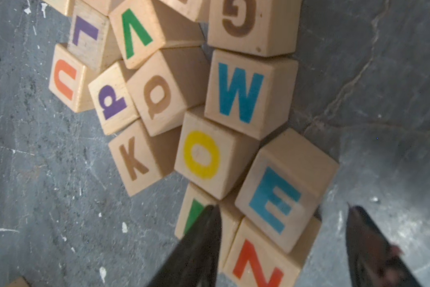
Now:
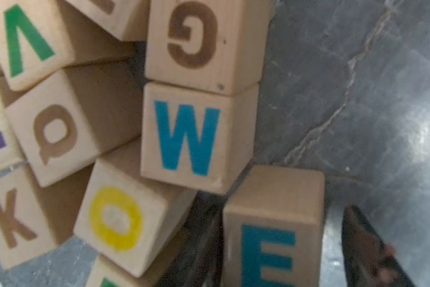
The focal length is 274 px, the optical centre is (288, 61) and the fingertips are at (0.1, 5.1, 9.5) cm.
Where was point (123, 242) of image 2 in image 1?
[207, 172]
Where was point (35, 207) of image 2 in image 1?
[146, 149]
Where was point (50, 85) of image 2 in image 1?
[152, 62]
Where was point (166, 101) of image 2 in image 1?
[226, 64]
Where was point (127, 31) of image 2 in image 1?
[198, 14]
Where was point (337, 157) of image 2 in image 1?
[370, 106]
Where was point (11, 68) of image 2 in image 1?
[126, 53]
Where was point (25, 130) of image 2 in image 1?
[138, 96]
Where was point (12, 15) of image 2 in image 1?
[126, 16]
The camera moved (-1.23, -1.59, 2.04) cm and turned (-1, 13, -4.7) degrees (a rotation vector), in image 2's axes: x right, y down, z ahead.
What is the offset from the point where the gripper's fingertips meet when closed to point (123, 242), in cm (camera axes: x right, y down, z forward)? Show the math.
In image 1: (207, 172)
Lens distortion: small
With the camera's turn undone = (207, 172) rotated by (1, -13, 4.7) degrees = (124, 167)
Shift in y = 167 − 242 = -75 px
Pixels from centre = 167 − 61 = 106 px
Depth = (focal length × move down − pixels from centre × move ahead) / shift = (274 × (-1.59) − 106 × 2.04) / (-75) = (-435.66 − 216.24) / (-75) = -651.9 / (-75) = 8.7 cm
Right of the camera ≈ -5.2 cm
Down from the camera ≈ 5.4 cm
Offset = (right, down, depth) − fingertips = (-5.2, 5.4, 8.7) − (0.1, 5.1, 9.5) = (-5.3, 0.3, -0.8) cm
Between the fingers? no
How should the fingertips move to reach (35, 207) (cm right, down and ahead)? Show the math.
In image 1: (146, 149)
Lens distortion: small
With the camera's turn undone = (146, 149) rotated by (1, -13, 4.7) degrees = (48, 141)
Shift in y = 141 − 207 = -66 px
Pixels from centre = 141 − 61 = 80 px
Depth = (focal length × move down − pixels from centre × move ahead) / shift = (274 × (-1.59) − 80 × 2.04) / (-66) = (-435.66 − 163.2) / (-66) = -598.86 / (-66) = 9.1 cm
Right of the camera ≈ -8.4 cm
Down from the camera ≈ 4.5 cm
Offset = (right, down, depth) − fingertips = (-8.4, 4.5, 9.1) − (0.1, 5.1, 9.5) = (-8.5, -0.6, -0.4) cm
Between the fingers? no
